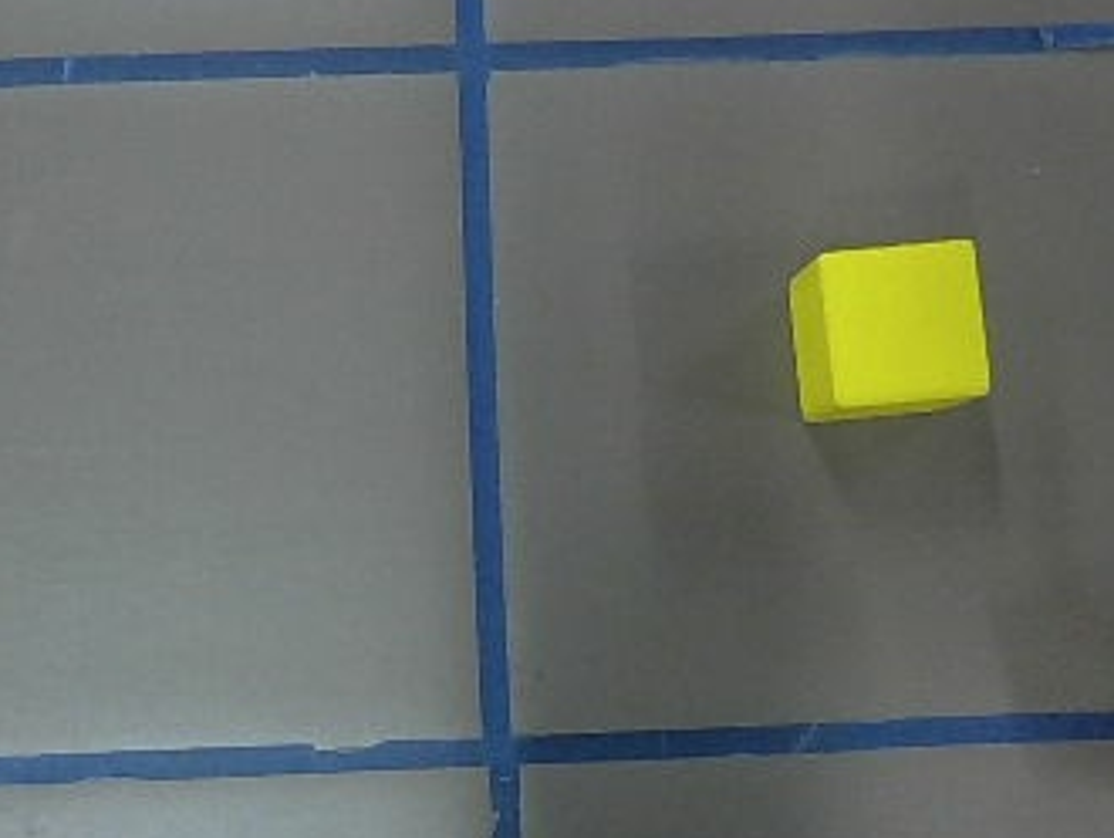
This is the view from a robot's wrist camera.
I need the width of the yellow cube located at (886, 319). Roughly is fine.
0.06 m
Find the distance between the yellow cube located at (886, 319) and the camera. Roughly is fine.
0.49 m
